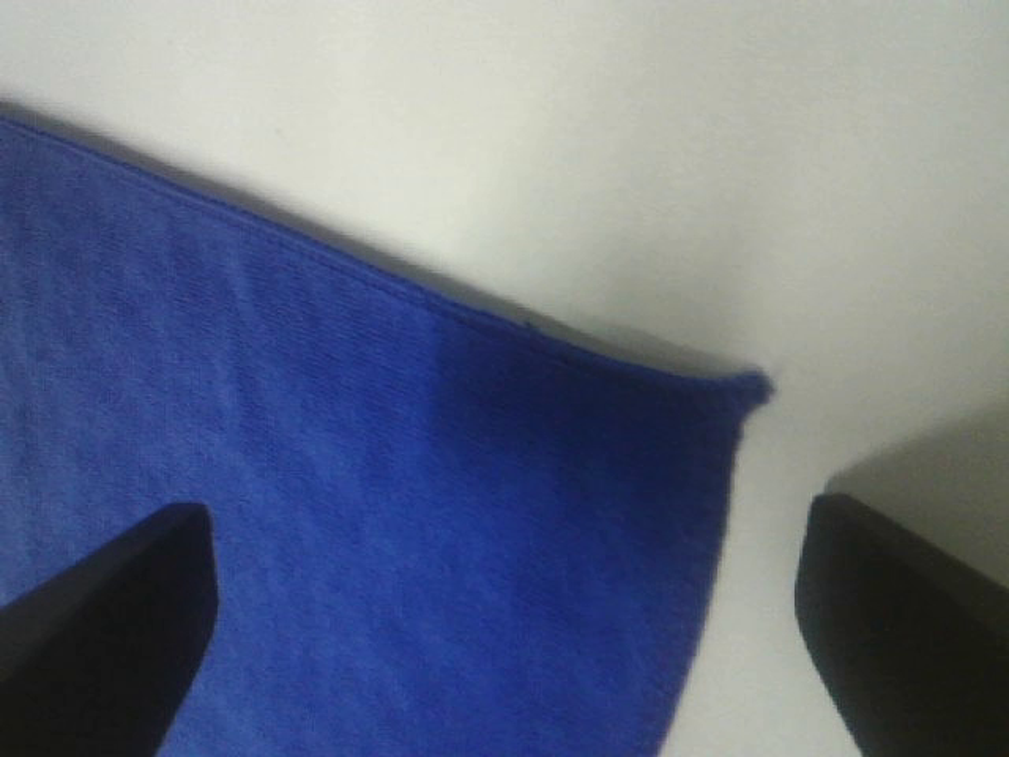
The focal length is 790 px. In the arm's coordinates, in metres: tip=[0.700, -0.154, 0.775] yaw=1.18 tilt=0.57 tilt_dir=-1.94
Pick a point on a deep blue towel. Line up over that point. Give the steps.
Deep blue towel: pixel (467, 508)
Spot straight below the gripper: (590, 471)
Gap right in the image ≈ -0.026 m
Gap up in the image ≈ -0.016 m
Image right, in the arm's axes = (cos(yaw), sin(yaw)) = (cos(1.18), sin(1.18)) = (0.381, 0.925)
Image up, in the arm's axes = (-sin(yaw), cos(yaw)) = (-0.925, 0.381)
Move = gap right × image right + gap up × image up = -0.026 × (0.381, 0.925) + (-0.016) × (-0.925, 0.381) = (0.005, -0.030) m
New position = tip + move = (0.700, -0.154) + (0.005, -0.030) = (0.705, -0.184) m
Length of the move = √(0.005² + (-0.030)²) = 0.030 m
Lined up to begin with (within 0.02 m)? 0.030 ≥ 0.02, so no
